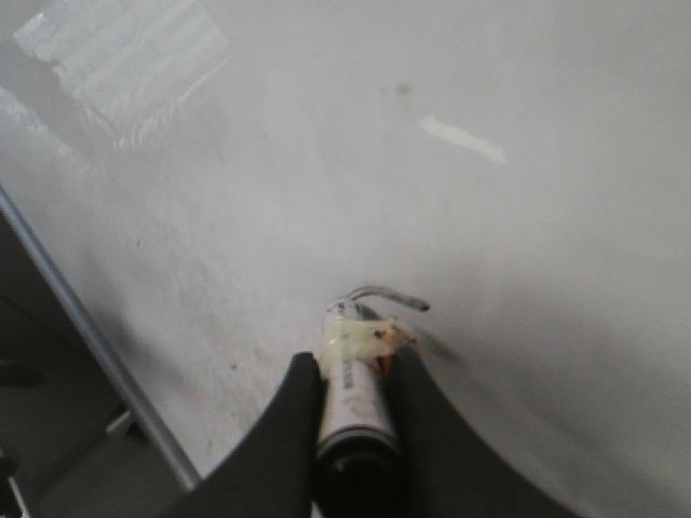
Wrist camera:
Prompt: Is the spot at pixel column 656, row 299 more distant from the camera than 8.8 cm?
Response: Yes.

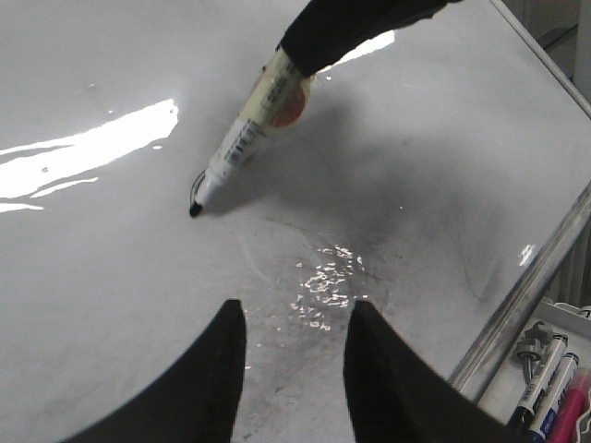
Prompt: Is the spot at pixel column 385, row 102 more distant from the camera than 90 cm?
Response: No.

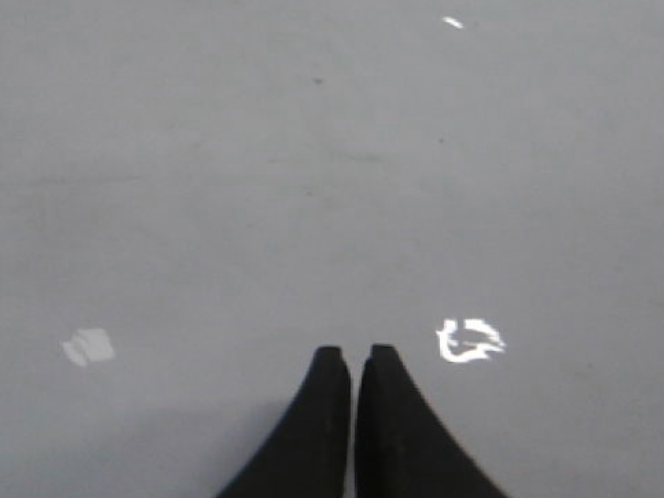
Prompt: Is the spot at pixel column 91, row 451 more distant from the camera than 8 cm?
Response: Yes.

